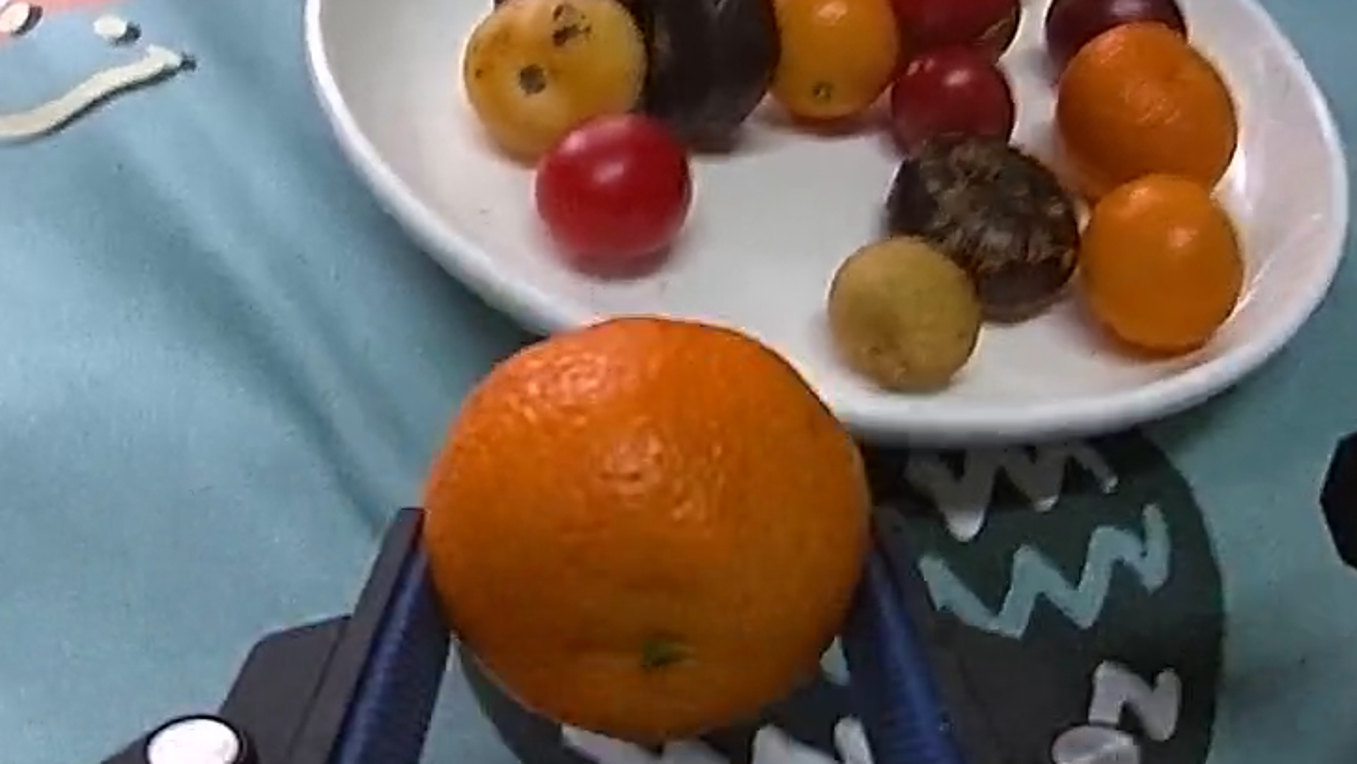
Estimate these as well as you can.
how far is the dark brown oval fruit @ column 977, row 198 from the red tomato @ column 615, row 182 in real life
I need it in centimeters.
Around 7.3 centimetres.

How wide is the red tomato @ column 615, row 182, so I know how far to open the claw in centimeters?
3.0 centimetres wide.

For a two-finger grasp, how wide is the orange fruit @ column 644, row 503 in centimeters?
Probably around 4.2 centimetres.

which is deeper the red tomato @ column 615, row 182 or the orange fruit @ column 644, row 503
It's the red tomato.

